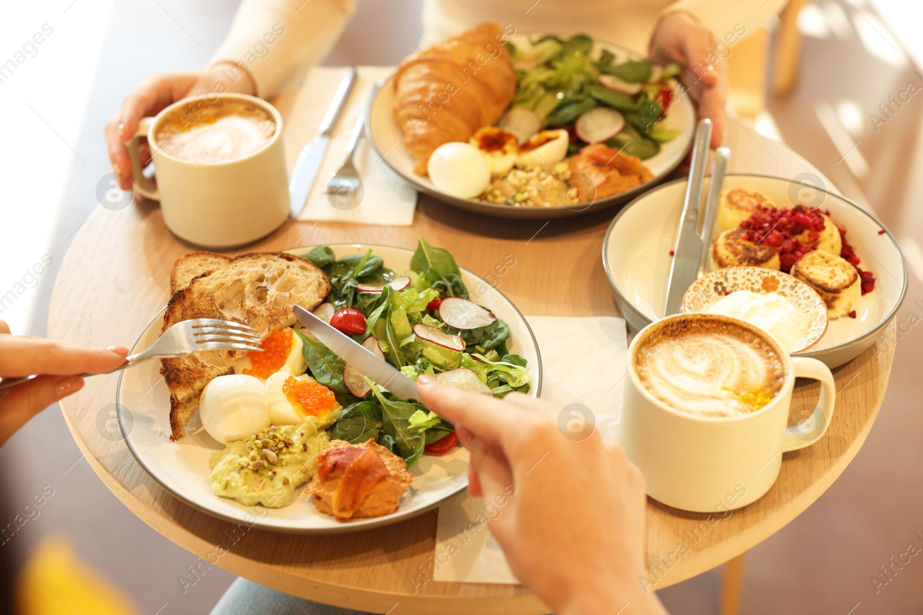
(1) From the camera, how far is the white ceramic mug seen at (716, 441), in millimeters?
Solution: The white ceramic mug seen at (716, 441) has a depth from the camera of 531 mm.
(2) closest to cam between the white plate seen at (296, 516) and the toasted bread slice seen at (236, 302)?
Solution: The white plate seen at (296, 516) and the toasted bread slice seen at (236, 302) differ in depth, and the closer of them is the white plate.
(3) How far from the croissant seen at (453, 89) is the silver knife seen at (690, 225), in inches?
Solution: Measured point to point, the silver knife seen at (690, 225) and the croissant seen at (453, 89) are 9.9 in apart.
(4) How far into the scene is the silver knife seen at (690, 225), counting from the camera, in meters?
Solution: Looking through the camera, the silver knife seen at (690, 225) is about 0.733 m away.
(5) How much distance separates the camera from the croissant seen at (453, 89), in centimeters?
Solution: In this image, the depth of the croissant seen at (453, 89) is roughly 86.8 cm.
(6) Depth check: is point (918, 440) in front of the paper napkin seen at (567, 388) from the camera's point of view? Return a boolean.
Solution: false
